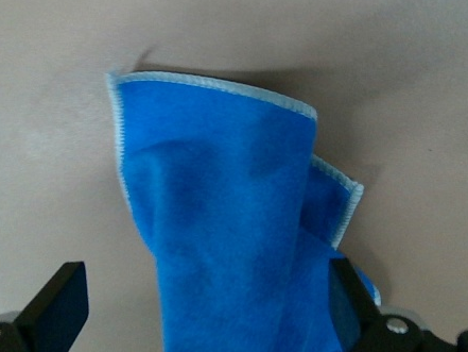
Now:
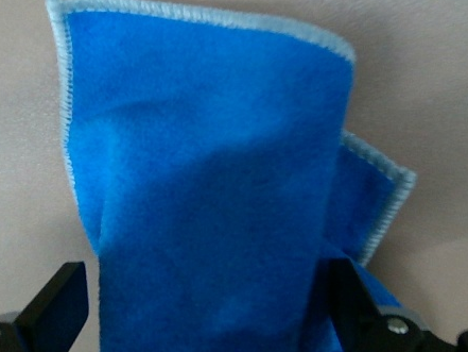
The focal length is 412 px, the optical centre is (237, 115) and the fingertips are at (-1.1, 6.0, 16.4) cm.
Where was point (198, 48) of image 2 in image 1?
[212, 105]
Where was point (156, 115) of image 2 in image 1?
[186, 151]
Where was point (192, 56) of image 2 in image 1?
[208, 110]
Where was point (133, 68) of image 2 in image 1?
[166, 117]
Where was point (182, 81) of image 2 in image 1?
[202, 127]
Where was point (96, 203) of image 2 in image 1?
[145, 210]
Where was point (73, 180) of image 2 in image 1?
[128, 193]
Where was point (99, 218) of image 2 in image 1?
[151, 222]
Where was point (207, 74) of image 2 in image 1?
[219, 123]
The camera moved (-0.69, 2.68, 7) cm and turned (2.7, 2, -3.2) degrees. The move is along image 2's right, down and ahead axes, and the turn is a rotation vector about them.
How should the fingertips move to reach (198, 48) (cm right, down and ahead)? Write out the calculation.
In image 1: (212, 105)
Lens distortion: small
With the camera's turn undone = (212, 105) rotated by (-2.7, -2, 3.2) degrees = (198, 123)
Parallax in y = 123 - 48 = 75 px
Pixels from centre = 123 - 115 = 8 px
Depth = (focal length × move down - pixels from centre × move ahead) / parallax = (412 × 2.68 - 8 × 7) / 75 = (1104.16 - 56) / 75 = 1048.16 / 75 = 14.0 cm
Right of the camera = (x - centre x) × depth / focal length = (198 - 237) × 14.0 / 412 = -1.3 cm
Down from the camera = (y - centre y) × depth / focal length = (48 - 115) × 14.0 / 412 = -2.3 cm
From the fingertips = (right, down, depth) - fingertips = (-1.3, -2.3, 14.0) - (-1.1, 6.0, 16.4) = (-0.2, -8.3, -2.4) cm
Between the fingers? no
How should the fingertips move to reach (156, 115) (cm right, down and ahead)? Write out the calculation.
In image 1: (186, 151)
Lens distortion: small
With the camera's turn undone = (186, 151) rotated by (-2.7, -2, 3.2) degrees = (169, 168)
Parallax in y = 168 - 115 = 53 px
Pixels from centre = 168 - 115 = 53 px
Depth = (focal length × move down - pixels from centre × move ahead) / parallax = (412 × 2.68 - 53 × 7) / 53 = (1104.16 - 371) / 53 = 733.16 / 53 = 13.8 cm
Right of the camera = (x - centre x) × depth / focal length = (156 - 237) × 13.8 / 412 = -2.7 cm
Down from the camera = (y - centre y) × depth / focal length = (115 - 115) × 13.8 / 412 = 0.0 cm
From the fingertips = (right, down, depth) - fingertips = (-2.7, 0.0, 13.8) - (-1.1, 6.0, 16.4) = (-1.6, -6.0, -2.6) cm
Between the fingers? no
